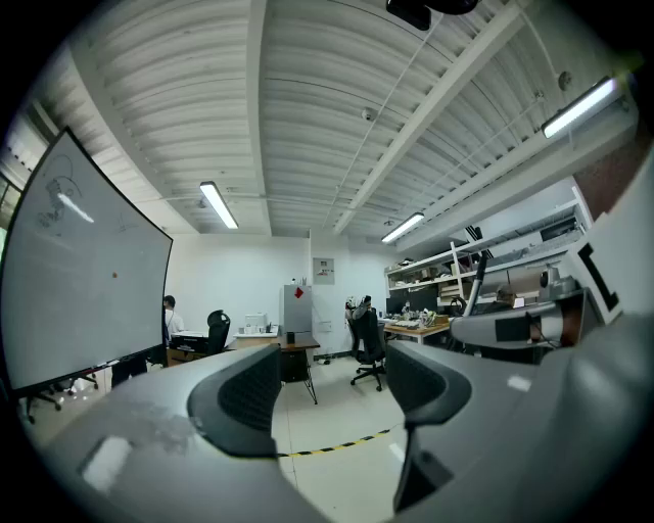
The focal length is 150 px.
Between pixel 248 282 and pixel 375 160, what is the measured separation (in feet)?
9.934

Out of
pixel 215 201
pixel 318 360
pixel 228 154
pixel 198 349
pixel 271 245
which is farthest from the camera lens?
pixel 271 245

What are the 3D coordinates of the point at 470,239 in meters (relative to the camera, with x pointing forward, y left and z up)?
(3.318, -3.807, 0.672)

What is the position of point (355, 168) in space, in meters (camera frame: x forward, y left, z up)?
(1.816, -0.322, 1.263)

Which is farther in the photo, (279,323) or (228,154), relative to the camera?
(279,323)

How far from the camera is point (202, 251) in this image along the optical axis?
9.058ft

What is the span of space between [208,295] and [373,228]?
389.3 centimetres

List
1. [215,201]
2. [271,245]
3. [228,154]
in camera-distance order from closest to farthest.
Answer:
[228,154] → [215,201] → [271,245]

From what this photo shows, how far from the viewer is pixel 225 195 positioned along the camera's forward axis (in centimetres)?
208.3

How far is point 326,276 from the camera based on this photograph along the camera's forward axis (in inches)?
124.84

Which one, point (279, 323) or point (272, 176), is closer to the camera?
point (272, 176)

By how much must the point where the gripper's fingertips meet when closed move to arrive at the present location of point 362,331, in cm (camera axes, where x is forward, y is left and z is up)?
(164.3, -37.4, -76.1)

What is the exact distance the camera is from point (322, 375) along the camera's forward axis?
6.825ft

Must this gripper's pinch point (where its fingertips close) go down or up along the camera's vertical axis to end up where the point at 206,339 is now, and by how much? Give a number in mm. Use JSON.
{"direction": "down", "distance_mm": 670}

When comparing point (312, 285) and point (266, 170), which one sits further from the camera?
point (312, 285)

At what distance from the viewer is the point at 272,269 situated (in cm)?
309.5

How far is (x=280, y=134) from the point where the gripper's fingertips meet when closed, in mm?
1913

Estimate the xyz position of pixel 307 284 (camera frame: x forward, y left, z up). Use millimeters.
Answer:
(3167, 488, -425)

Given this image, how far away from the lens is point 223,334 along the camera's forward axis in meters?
1.263

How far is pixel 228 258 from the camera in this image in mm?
2887

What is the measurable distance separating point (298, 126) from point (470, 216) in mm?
3034

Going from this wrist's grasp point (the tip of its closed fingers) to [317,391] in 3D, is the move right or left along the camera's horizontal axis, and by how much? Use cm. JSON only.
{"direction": "left", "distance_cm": 17.4}

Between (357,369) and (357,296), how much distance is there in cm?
163.9

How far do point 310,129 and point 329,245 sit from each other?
2.319m

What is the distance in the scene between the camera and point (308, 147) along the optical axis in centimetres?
148.8

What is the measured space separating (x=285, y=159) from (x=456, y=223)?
10.260ft

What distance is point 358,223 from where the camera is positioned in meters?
3.286
